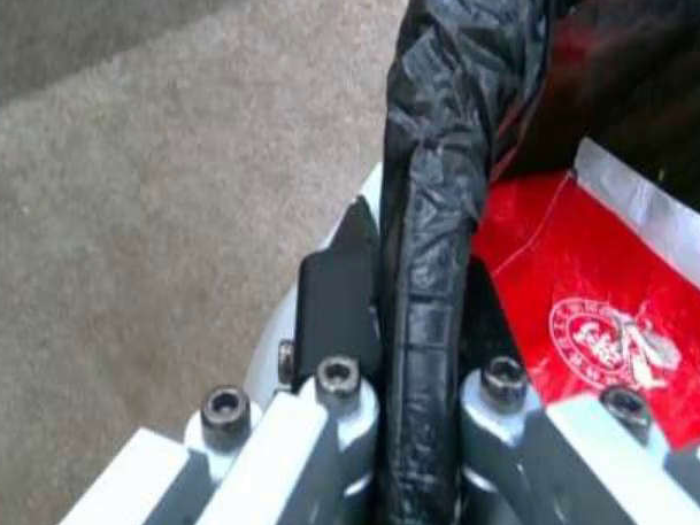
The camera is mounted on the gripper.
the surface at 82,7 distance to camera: 58.2 cm
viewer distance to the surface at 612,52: 18.8 cm
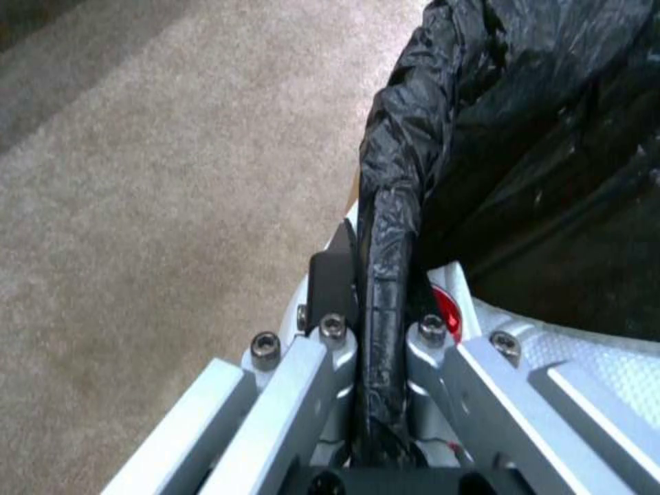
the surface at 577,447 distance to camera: 6.0 cm
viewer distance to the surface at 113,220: 42.4 cm
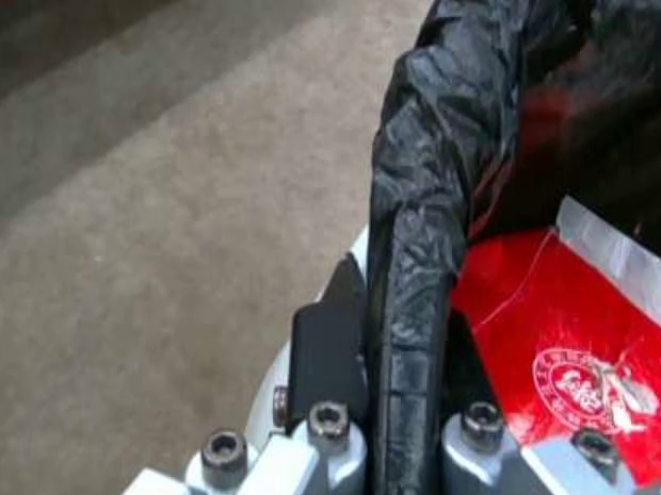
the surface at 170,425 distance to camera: 45.7 cm
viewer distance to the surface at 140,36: 67.6 cm
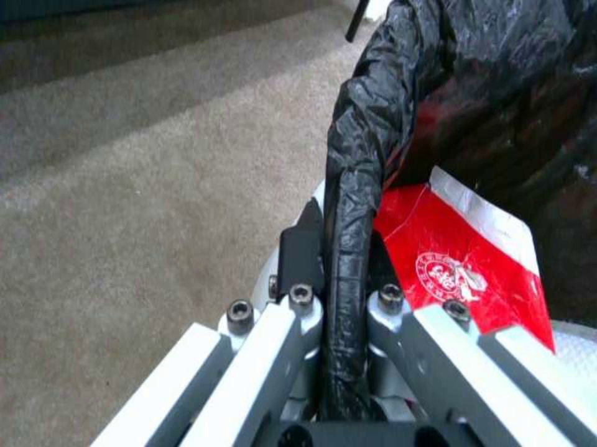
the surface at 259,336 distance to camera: 7.9 cm
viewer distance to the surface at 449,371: 7.0 cm
